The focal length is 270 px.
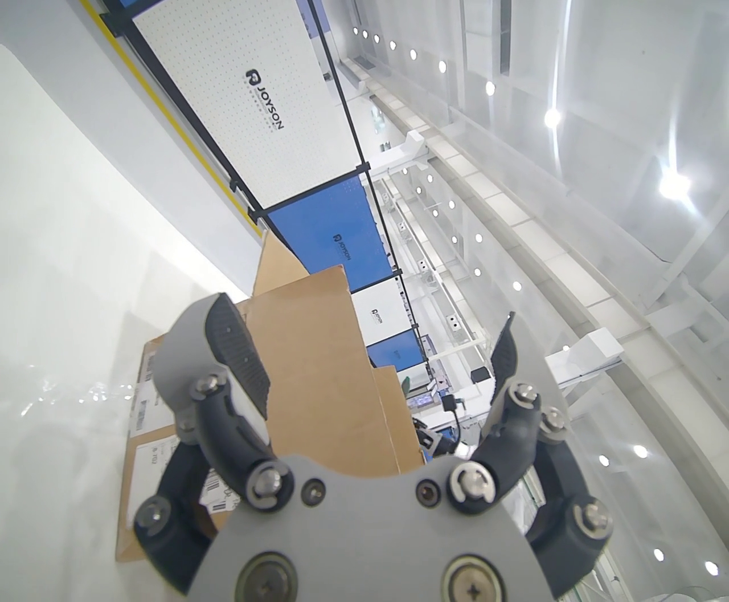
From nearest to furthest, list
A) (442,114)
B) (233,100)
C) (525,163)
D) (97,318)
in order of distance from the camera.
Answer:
(97,318) → (233,100) → (525,163) → (442,114)

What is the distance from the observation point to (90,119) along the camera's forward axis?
1.097 m

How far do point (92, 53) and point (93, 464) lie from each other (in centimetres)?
205.5

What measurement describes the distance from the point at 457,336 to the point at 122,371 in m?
10.266

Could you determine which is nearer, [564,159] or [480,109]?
[564,159]

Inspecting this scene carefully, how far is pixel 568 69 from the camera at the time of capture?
636.7 centimetres

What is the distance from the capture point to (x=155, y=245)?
421 mm

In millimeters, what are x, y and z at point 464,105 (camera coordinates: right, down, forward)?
(3309, -7106, 9632)

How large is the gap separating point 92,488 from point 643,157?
9.104 metres

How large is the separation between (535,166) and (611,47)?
11.203 ft

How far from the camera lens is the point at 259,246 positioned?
2442mm

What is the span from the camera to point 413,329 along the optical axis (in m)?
4.581

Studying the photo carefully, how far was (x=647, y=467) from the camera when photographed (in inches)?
254.29

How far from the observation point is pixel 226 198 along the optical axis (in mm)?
2147

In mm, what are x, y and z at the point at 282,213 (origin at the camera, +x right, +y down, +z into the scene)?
(-858, -827, 2560)

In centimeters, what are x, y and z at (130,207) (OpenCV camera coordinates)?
(-37.3, -14.3, 39.9)

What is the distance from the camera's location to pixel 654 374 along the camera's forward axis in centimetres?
608.0

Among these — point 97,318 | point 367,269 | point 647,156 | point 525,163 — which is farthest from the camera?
point 525,163

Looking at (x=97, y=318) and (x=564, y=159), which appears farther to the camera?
(x=564, y=159)

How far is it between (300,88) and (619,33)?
7.874 m

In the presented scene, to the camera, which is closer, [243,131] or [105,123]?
[105,123]

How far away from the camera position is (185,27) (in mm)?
1487

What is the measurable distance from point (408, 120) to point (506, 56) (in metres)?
4.420
